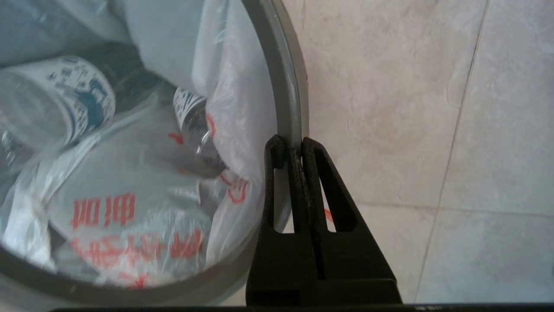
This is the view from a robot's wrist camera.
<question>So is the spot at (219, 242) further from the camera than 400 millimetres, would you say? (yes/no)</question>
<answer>no</answer>
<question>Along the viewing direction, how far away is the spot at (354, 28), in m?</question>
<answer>0.368 metres or so.</answer>
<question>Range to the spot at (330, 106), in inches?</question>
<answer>Roughly 15.9 inches.</answer>
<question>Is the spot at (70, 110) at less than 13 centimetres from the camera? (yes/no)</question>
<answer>no</answer>
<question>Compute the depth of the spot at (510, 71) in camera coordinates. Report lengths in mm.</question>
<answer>Around 370 millimetres.</answer>
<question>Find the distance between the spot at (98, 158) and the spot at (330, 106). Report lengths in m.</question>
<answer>Estimated: 0.303 metres.</answer>
